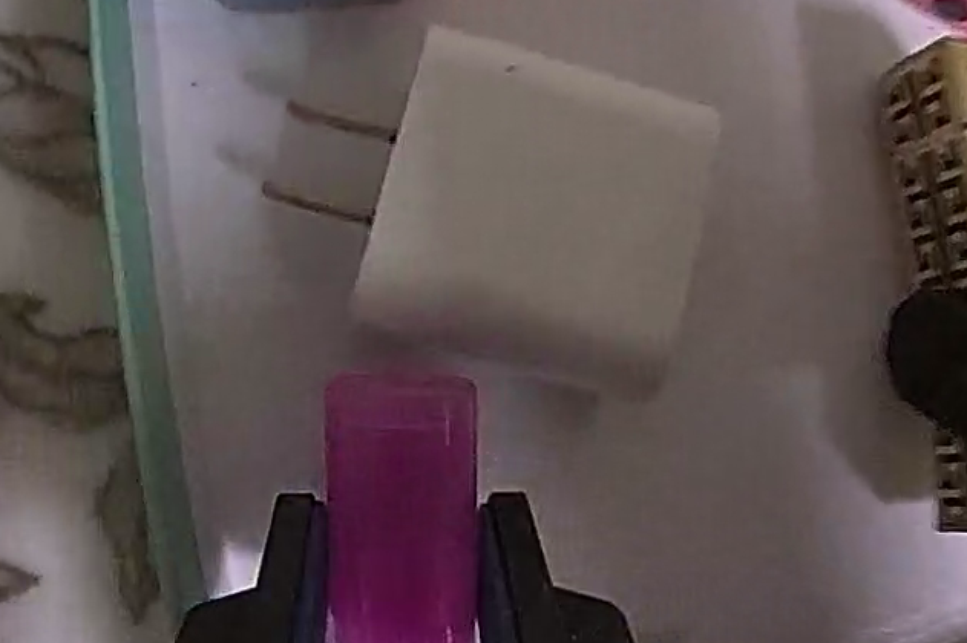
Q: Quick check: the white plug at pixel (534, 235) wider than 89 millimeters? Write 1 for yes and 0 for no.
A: 0
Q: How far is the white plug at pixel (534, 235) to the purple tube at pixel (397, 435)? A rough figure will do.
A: Somewhere around 30 millimeters.
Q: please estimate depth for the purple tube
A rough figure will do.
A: Roughly 114 millimeters from the viewpoint.
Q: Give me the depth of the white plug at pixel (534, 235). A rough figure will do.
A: It's roughly 116 millimeters from the lens.
